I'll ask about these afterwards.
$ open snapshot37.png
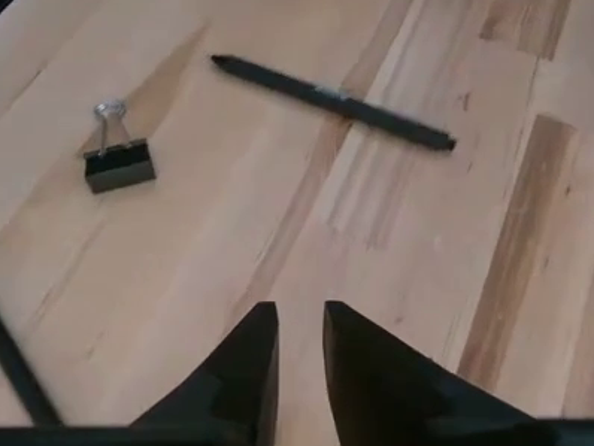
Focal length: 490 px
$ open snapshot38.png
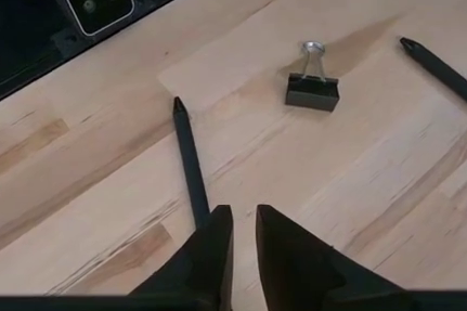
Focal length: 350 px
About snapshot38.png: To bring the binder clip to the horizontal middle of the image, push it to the left.
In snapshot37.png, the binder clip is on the left.
